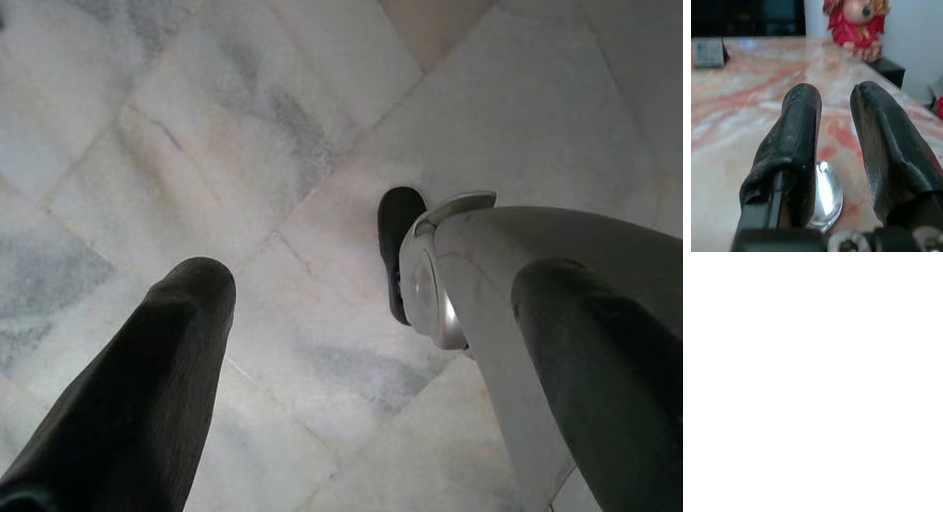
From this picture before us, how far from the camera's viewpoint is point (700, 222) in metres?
0.17

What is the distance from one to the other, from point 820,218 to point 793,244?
12.7cm

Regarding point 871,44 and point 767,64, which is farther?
point 871,44

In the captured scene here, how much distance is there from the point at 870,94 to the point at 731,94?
1.071 ft

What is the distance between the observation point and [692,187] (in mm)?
199

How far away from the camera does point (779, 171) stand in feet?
0.23

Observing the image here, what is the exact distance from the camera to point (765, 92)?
14.56 inches

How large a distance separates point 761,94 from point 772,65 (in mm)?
154

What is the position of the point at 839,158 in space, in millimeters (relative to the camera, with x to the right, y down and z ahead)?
(25, 36, 234)

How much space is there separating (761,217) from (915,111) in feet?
1.08

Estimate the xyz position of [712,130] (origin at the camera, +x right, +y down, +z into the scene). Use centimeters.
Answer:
(-12.9, 0.6, 27.3)

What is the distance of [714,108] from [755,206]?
28.9 centimetres

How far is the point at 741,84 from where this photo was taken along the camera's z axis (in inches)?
15.72

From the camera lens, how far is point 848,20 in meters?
1.02

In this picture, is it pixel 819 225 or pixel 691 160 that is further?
pixel 691 160

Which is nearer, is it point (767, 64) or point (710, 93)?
point (710, 93)

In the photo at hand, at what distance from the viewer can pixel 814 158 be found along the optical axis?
0.07 metres

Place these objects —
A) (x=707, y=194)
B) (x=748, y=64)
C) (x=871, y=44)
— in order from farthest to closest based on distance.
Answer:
1. (x=871, y=44)
2. (x=748, y=64)
3. (x=707, y=194)

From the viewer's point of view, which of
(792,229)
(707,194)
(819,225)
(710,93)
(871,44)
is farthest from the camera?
(871,44)

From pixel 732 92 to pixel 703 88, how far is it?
5.4 cm

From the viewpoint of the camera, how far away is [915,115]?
0.32m

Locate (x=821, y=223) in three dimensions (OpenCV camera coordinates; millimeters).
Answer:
(4, 77, 168)

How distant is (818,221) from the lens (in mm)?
168
